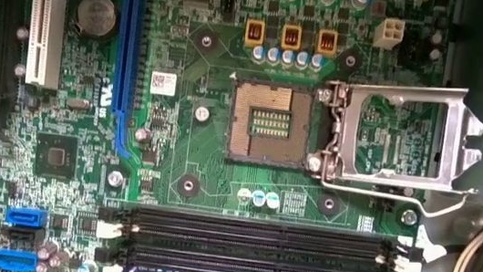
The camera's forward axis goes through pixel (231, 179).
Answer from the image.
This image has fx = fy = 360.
What is the 3D position of the processor socket relative to the camera, given as x, y, z in m with axes x right, y down, z forward? Answer: [0.022, -0.031, 0.188]
